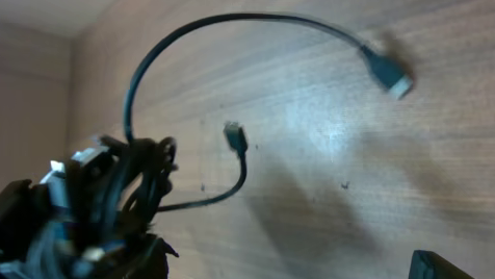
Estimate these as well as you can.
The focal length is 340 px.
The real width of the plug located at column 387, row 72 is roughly 2 centimeters.
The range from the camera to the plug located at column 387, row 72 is 28 centimeters.
